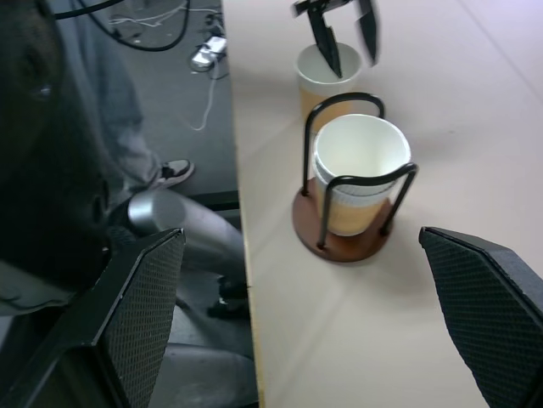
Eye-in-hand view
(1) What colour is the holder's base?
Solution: Reddish brown
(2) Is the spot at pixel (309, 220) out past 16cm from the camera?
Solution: yes
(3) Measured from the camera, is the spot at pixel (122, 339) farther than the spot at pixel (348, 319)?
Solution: no
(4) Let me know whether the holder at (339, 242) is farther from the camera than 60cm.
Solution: no
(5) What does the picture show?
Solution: A robot's wrist camera looks down at a pale table with paper cups, some in a holder with black metal loops, while another gripper reaches toward a cup behind it.
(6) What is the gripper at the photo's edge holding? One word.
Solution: Nothing
